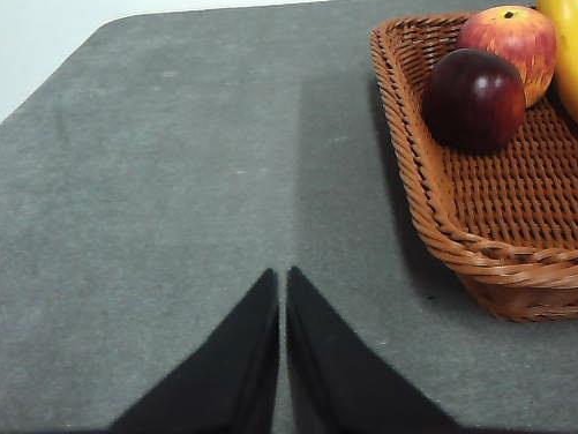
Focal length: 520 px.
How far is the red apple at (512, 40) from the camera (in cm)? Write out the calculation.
Physical size ≈ 6.6 cm
Edge pixels: (478, 11), (551, 73)
Size in the image = √((551 − 478)² + (73 − 11)²) = 96 px
Distance = focal length × physical size ÷ size in the image = 520 × 6.6 ÷ 96 = 35.8 cm
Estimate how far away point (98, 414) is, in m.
0.229
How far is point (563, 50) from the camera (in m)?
0.367
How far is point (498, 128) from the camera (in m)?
0.329
